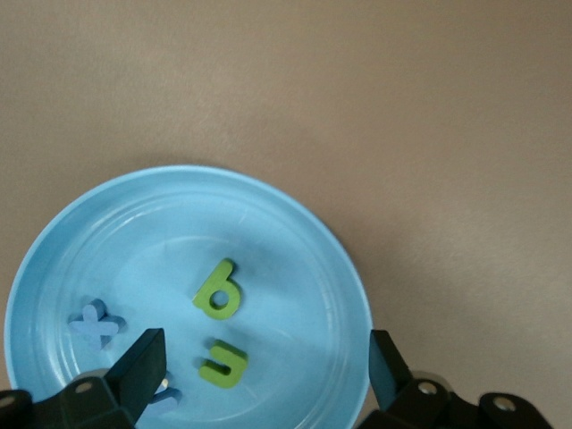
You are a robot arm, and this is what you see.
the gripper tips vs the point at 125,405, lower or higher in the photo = Higher
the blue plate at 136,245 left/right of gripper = Left
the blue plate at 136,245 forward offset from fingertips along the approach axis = 41 mm
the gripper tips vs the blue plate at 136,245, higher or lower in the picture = Lower
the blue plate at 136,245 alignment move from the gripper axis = Left: 79 mm, up: 43 mm
